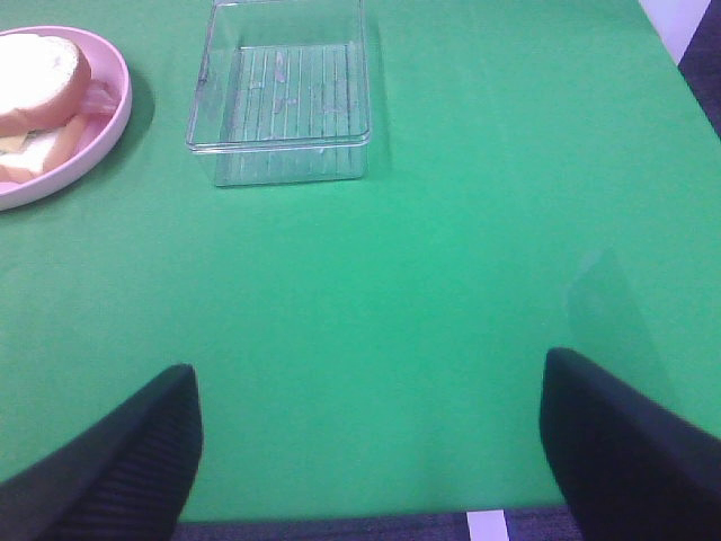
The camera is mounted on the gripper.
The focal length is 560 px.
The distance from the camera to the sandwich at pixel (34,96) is 42.5 centimeters.
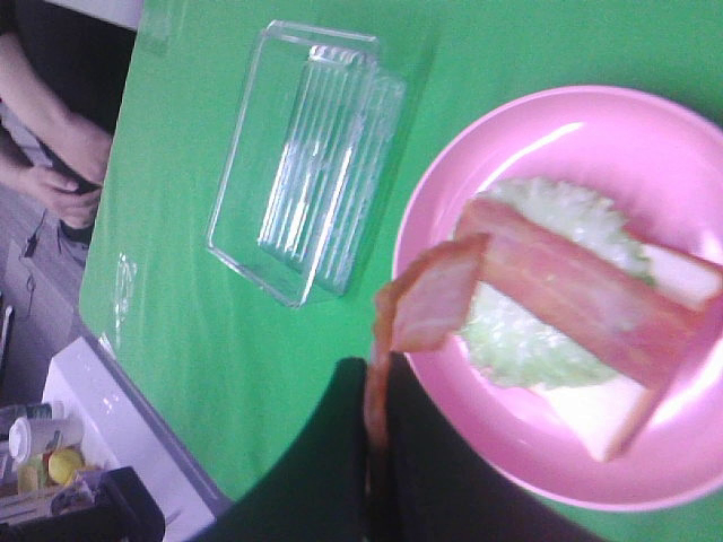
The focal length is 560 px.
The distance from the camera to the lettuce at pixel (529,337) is 29.6 centimeters.
